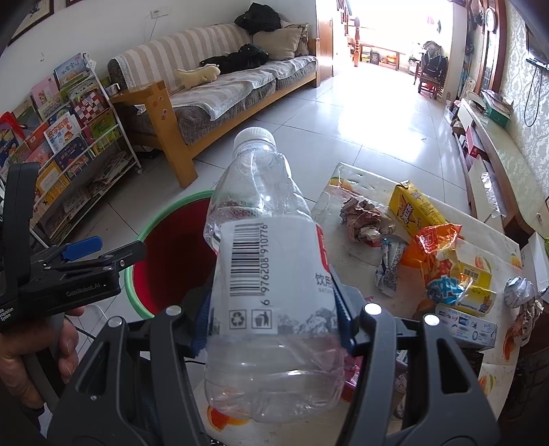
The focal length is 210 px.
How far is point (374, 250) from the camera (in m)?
0.299
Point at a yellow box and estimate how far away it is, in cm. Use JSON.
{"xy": [414, 211], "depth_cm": 28.2}
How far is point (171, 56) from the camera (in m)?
1.059
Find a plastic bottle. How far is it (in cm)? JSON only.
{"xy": [284, 375], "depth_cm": 5.7}
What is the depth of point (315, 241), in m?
0.090
